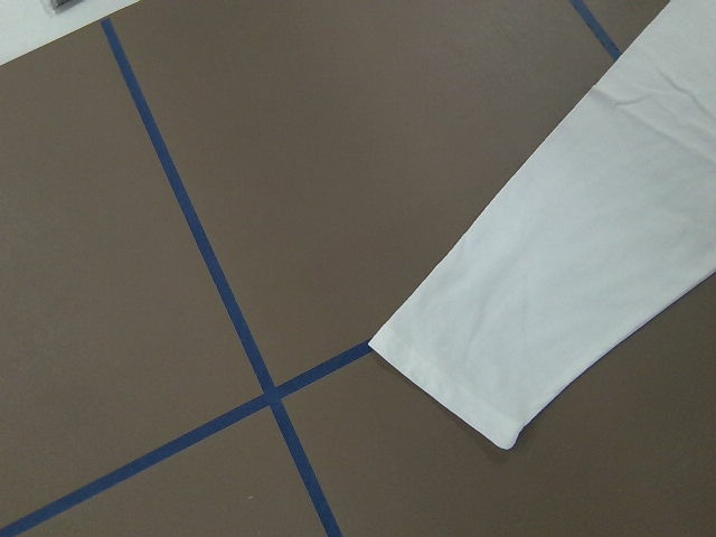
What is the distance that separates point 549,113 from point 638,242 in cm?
13.2

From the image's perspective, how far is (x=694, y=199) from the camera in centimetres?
42.6

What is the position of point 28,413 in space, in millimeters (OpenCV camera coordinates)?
(-262, 113, 411)

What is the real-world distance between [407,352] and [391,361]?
15 millimetres

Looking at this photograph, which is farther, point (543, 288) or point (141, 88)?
point (141, 88)

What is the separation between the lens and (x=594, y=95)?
454mm

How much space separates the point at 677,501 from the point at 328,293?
11.77 inches

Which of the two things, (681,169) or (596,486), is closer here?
(596,486)

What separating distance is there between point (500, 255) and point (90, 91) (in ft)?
1.311

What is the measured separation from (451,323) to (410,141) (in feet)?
0.532

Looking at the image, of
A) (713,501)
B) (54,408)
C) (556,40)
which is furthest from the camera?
(556,40)

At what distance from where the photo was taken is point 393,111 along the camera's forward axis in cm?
46.0

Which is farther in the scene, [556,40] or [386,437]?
[556,40]

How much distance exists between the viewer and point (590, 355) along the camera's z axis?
0.401 m

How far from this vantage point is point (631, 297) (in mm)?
410

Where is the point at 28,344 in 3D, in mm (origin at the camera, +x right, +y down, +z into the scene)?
(-270, 59, 425)

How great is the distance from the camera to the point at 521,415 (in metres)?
0.392

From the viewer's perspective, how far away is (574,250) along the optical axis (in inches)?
16.58

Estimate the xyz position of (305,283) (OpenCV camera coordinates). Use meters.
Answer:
(-0.043, 0.010, 0.426)

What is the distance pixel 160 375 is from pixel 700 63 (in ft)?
1.748

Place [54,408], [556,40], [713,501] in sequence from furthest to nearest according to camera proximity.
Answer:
[556,40] > [54,408] > [713,501]

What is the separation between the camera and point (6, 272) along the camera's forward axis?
44.1cm

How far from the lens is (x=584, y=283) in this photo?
41.4cm
